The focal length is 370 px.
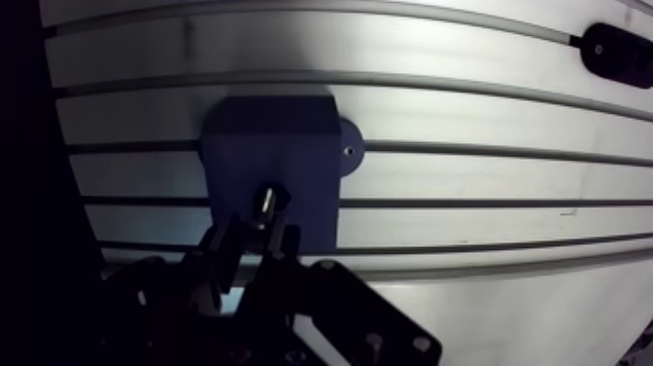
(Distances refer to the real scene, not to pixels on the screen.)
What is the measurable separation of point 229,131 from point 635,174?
0.393 m

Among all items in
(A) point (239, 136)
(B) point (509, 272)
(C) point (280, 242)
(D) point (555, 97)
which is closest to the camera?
(C) point (280, 242)

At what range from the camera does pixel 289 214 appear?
21.3 centimetres

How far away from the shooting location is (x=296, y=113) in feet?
0.711

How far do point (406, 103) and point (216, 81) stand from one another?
13.5 centimetres

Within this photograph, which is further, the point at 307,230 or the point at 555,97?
the point at 555,97

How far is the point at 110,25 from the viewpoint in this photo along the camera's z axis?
0.214m

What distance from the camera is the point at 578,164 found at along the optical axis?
282mm

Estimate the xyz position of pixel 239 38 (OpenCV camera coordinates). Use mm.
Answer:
(-55, -101, 226)

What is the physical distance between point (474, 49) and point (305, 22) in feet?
0.388

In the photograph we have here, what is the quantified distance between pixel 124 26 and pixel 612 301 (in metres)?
0.621

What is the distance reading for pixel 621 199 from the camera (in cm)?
30.5

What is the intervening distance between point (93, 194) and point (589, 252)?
0.515 metres

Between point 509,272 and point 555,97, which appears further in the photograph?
point 509,272

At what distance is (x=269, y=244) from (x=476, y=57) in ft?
0.638

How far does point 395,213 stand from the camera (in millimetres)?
303

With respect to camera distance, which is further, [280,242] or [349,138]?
[349,138]

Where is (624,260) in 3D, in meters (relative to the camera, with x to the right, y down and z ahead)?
(0.375, 0.084, 0.346)

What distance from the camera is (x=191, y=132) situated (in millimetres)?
259

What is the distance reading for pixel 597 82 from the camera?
0.240 m

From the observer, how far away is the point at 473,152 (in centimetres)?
27.8

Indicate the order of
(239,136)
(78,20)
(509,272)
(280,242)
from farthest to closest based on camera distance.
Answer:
(509,272) > (78,20) > (239,136) > (280,242)

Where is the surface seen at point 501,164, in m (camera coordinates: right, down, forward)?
(0.147, -0.023, 0.281)
